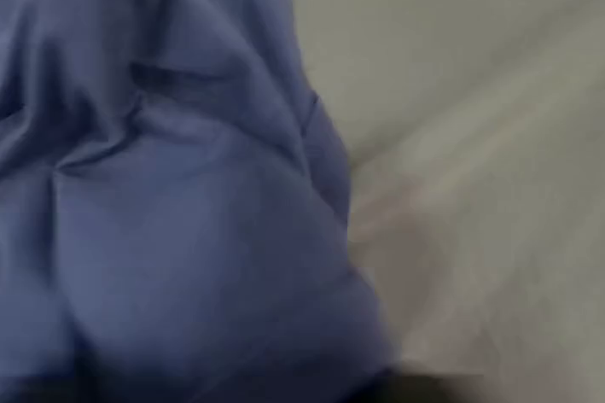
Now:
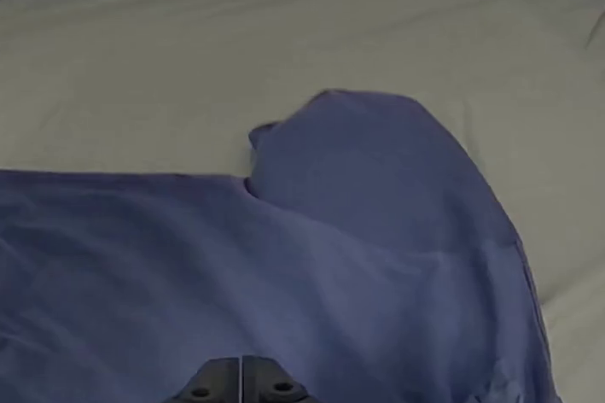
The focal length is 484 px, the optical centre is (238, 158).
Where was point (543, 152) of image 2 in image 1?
out of view
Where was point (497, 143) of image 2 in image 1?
out of view
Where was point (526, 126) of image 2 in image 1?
out of view
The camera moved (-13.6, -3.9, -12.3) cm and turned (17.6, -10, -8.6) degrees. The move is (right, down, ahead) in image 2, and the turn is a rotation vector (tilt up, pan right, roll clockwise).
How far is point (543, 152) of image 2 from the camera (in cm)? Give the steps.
In image 1: out of view, so can't triangulate
Depth by eye ≈ 35.7 cm
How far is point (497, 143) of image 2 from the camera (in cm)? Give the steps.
In image 1: out of view, so can't triangulate
Depth by eye ≈ 37.5 cm
